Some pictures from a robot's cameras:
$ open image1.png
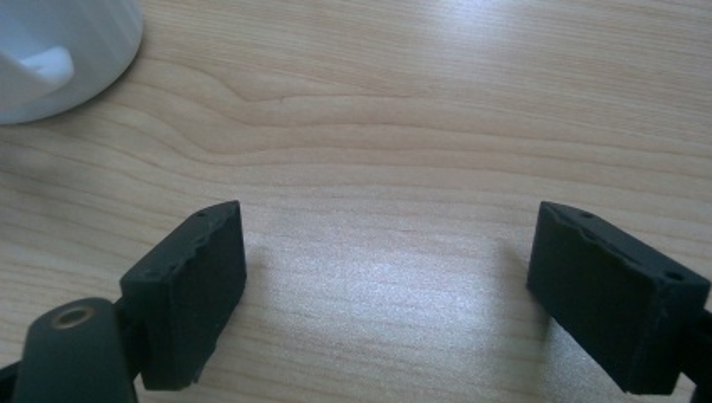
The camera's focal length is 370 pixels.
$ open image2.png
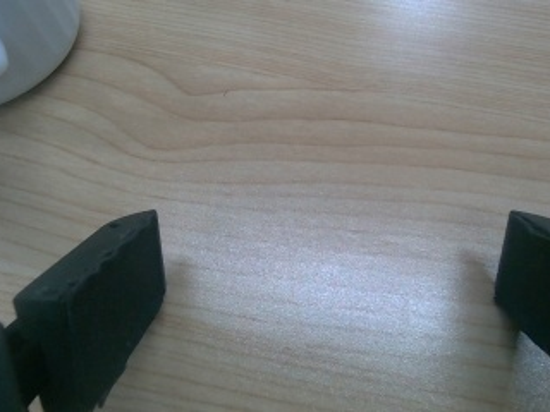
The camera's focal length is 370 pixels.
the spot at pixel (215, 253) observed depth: 4.2 inches
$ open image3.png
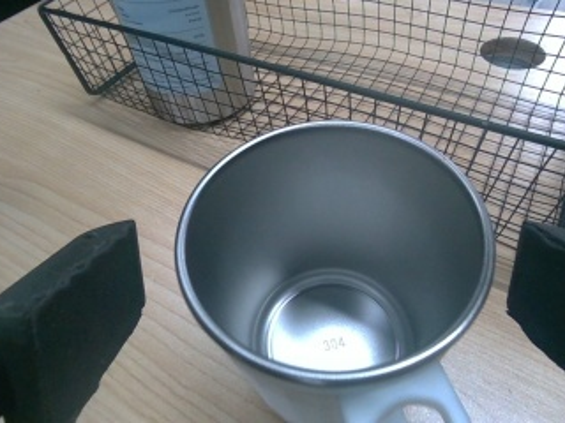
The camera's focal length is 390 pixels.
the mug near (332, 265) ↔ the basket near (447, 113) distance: 3.1 inches
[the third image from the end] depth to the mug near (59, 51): 4.4 inches
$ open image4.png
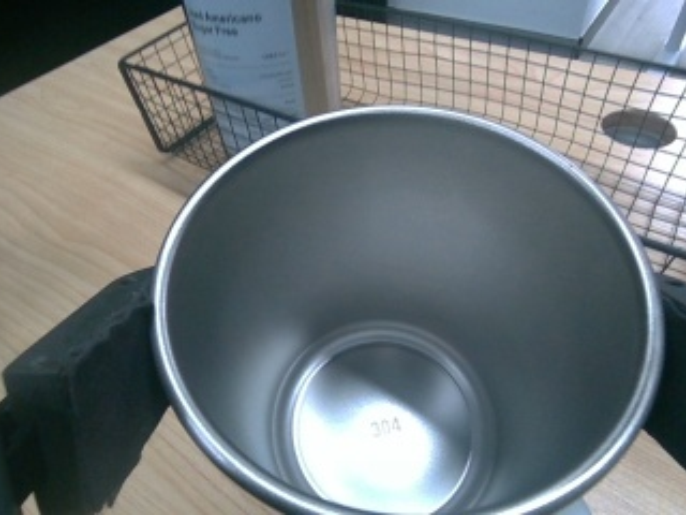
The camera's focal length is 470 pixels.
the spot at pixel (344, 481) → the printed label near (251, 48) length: 8.7 inches
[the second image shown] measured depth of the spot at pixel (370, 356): 3.6 inches
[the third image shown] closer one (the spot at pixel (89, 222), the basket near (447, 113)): the basket near (447, 113)
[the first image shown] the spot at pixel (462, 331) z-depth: 3.8 inches
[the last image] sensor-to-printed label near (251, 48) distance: 9.8 inches
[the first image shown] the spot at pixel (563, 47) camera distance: 5.8 inches
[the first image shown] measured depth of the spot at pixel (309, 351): 3.7 inches
